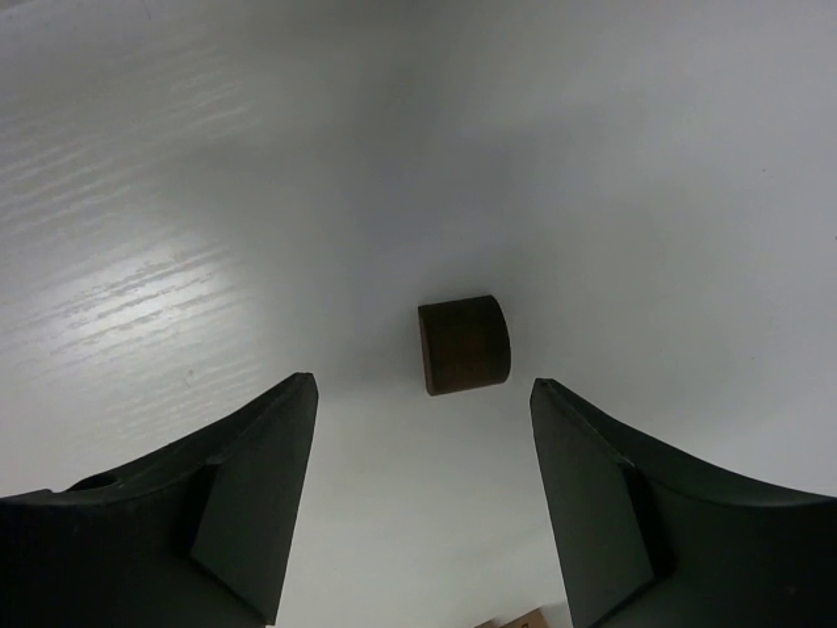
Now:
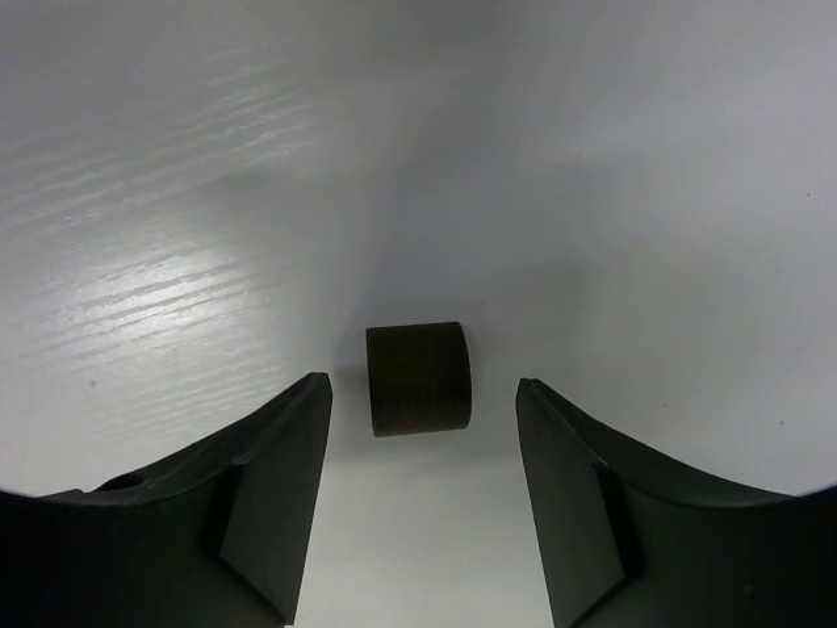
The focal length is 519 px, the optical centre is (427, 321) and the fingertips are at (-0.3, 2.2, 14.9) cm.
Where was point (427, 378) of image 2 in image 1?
[475, 342]
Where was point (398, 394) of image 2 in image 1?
[453, 357]
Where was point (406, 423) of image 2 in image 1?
[458, 381]
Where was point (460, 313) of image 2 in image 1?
[487, 283]
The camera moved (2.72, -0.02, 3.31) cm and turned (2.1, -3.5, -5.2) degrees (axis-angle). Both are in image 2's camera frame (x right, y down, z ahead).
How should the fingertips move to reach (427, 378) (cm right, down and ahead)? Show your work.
Match in image 1: (475, 342)
Lens distortion: small
With the camera's turn undone = (475, 342) rotated by (-2.1, 3.5, 5.2) degrees = (504, 367)
Disparity in x = 504 - 427 = 77 px
Pixels from centre = 504 - 427 = 77 px
Depth = (focal length * move right - pixels from centre * move ahead) / disparity = (519 * 2.72 - 77 * 3.31) / 77 = (1411.68 - 254.87) / 77 = 1156.81 / 77 = 15.0 cm
Right of the camera = (x - centre x) * depth / focal length = (427 - 427) * 15.0 / 519 = 0.0 cm
Down from the camera = (y - centre y) * depth / focal length = (378 - 321) * 15.0 / 519 = 1.6 cm
From the fingertips = (right, down, depth) - fingertips = (0.0, 1.6, 15.0) - (-0.3, 2.2, 14.9) = (0.3, -0.6, 0.1) cm
Is that point where the fingertips would close? maybe
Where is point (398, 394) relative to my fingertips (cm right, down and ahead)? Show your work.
Match in image 1: (453, 357)
Lens distortion: small
With the camera's turn undone = (453, 357) rotated by (-2.1, 3.5, 5.2) degrees = (481, 380)
Disparity in x = 481 - 398 = 83 px
Pixels from centre = 481 - 427 = 54 px
Depth = (focal length * move right - pixels from centre * move ahead) / disparity = (519 * 2.72 - 54 * 3.31) / 83 = (1411.68 - 178.74) / 83 = 1232.94 / 83 = 14.9 cm
Right of the camera = (x - centre x) * depth / focal length = (398 - 427) * 14.9 / 519 = -0.8 cm
Down from the camera = (y - centre y) * depth / focal length = (394 - 321) * 14.9 / 519 = 2.1 cm
From the fingertips = (right, down, depth) - fingertips = (-0.8, 2.1, 14.9) - (-0.3, 2.2, 14.9) = (-0.5, -0.1, 0.0) cm
Is that point where the fingertips would close? yes
